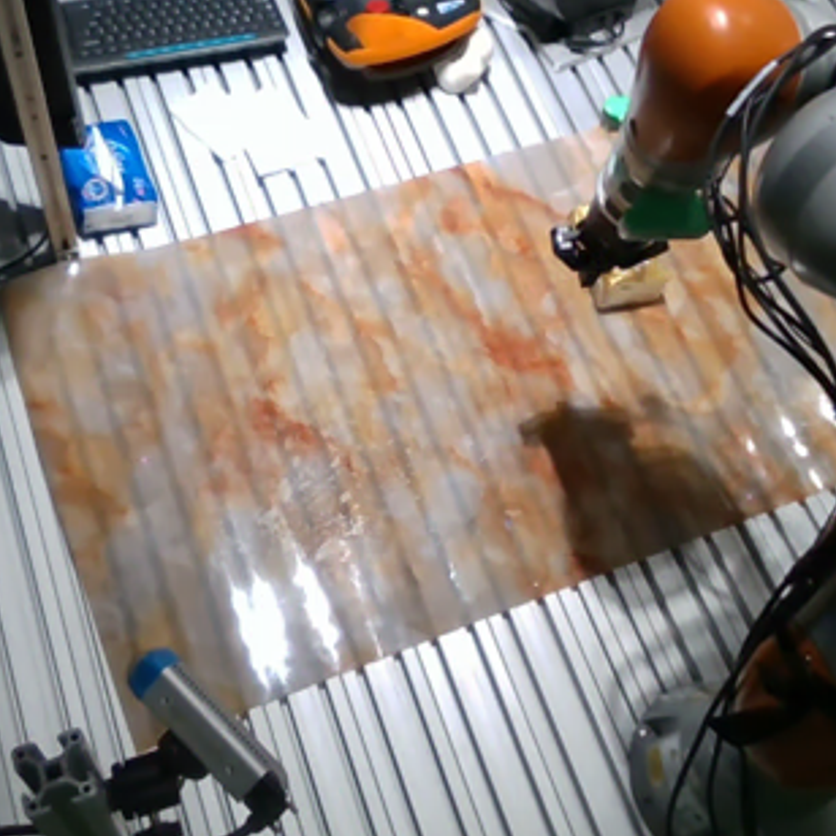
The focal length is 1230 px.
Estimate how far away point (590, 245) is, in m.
1.256
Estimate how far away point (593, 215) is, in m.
1.215
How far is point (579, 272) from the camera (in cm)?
132.1
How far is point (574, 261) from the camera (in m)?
1.283
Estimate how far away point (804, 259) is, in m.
0.849
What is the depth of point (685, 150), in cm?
102.3
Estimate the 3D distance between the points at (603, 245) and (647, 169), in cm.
17.0
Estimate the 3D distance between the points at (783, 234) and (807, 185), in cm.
4.4
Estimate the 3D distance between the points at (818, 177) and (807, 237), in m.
0.040
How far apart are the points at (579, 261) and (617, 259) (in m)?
0.041
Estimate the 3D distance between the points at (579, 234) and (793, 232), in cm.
40.7
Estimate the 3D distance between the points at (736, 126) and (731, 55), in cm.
6.6
